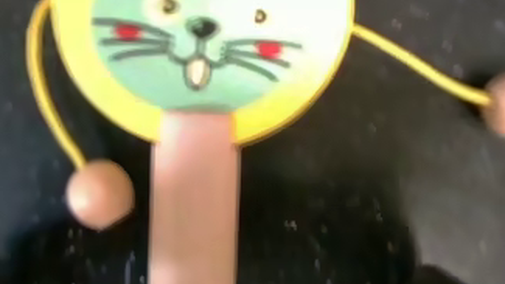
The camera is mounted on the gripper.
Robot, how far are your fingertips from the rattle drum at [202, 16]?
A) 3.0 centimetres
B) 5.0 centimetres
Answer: B
